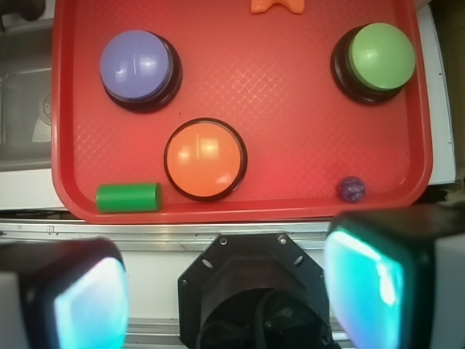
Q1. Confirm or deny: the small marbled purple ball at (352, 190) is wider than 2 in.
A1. No.

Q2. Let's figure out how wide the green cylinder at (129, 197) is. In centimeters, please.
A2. About 2.9 cm.

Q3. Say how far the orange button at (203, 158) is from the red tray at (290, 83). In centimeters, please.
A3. About 13.0 cm.

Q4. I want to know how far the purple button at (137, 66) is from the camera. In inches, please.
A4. About 10.0 in.

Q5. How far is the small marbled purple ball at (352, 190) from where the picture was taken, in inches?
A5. About 10.5 in.

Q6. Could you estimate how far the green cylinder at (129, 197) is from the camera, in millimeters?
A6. About 267 mm.

